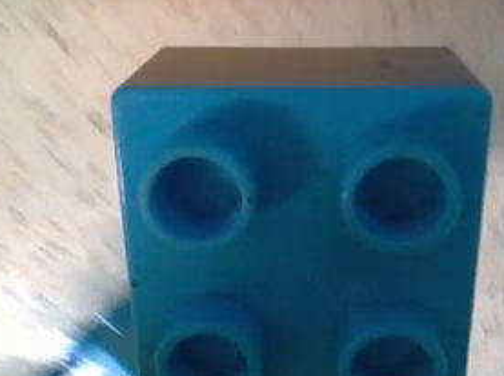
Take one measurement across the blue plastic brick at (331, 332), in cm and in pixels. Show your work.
True span ≈ 3.2 cm
Endpoints: (139, 332), (468, 332)
Span in the image = 468 − 139 = 329 px
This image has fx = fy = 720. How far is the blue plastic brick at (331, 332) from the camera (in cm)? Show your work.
Depth = focal length × true span ÷ span in the image = 720 × 3.2 ÷ 329 = 7.0 cm
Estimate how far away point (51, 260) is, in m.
0.176
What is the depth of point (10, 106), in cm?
17.1
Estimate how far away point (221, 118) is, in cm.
6.2
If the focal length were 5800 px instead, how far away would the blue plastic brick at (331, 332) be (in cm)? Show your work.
Depth = focal length × true span ÷ span in the image = 5800 × 3.2 ÷ 329 = 56.4 cm
